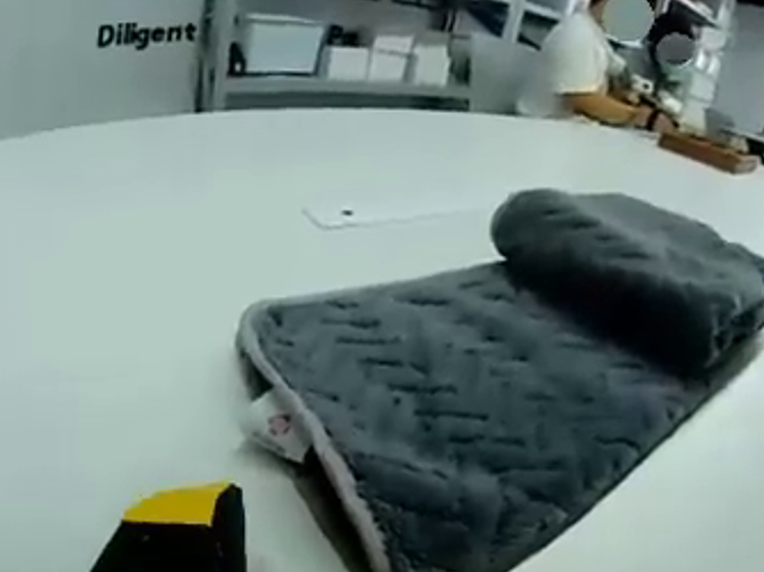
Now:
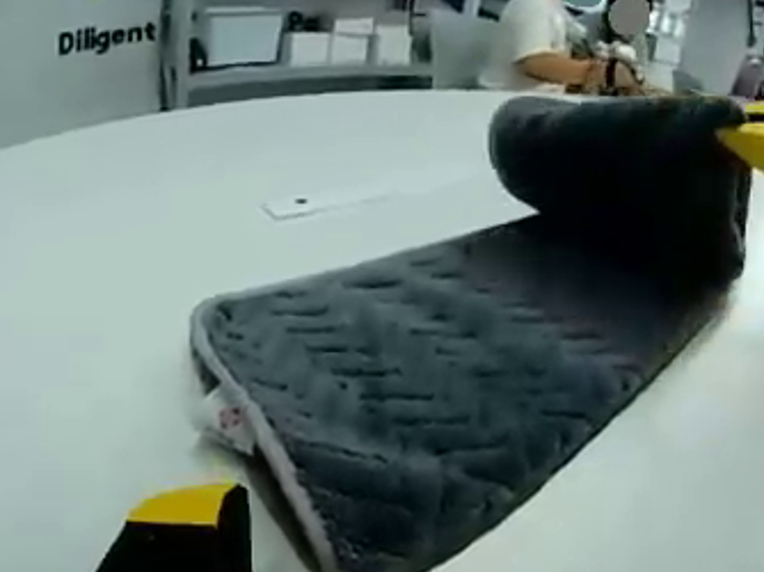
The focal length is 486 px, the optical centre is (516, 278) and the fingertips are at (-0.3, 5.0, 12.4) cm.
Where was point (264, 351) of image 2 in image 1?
[315, 360]
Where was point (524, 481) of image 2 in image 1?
[576, 503]
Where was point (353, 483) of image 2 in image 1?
[414, 499]
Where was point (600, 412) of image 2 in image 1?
[647, 440]
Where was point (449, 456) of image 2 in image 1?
[506, 475]
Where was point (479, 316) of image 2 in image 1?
[530, 341]
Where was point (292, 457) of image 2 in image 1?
[351, 469]
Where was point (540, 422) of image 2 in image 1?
[594, 447]
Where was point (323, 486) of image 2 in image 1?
[384, 499]
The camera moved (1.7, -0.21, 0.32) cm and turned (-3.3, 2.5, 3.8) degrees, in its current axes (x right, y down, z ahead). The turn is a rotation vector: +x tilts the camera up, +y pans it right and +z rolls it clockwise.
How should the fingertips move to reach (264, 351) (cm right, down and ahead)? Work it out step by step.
Match in image 1: (315, 360)
Lens distortion: too large to triangulate
Depth: about 18.9 cm
Right of the camera: about -11.0 cm
Down from the camera: about 3.2 cm
From the fingertips = (right, down, depth) - fingertips = (-11.0, 3.2, 18.9) - (-0.3, 5.0, 12.4) = (-10.7, -1.8, 6.5) cm
Between the fingers? no
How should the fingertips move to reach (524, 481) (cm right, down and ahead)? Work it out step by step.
Match in image 1: (576, 503)
Lens distortion: too large to triangulate
Depth: about 16.5 cm
Right of the camera: about 0.3 cm
Down from the camera: about 7.4 cm
From the fingertips = (right, down, depth) - fingertips = (0.3, 7.4, 16.5) - (-0.3, 5.0, 12.4) = (0.6, 2.4, 4.1) cm
Between the fingers? no
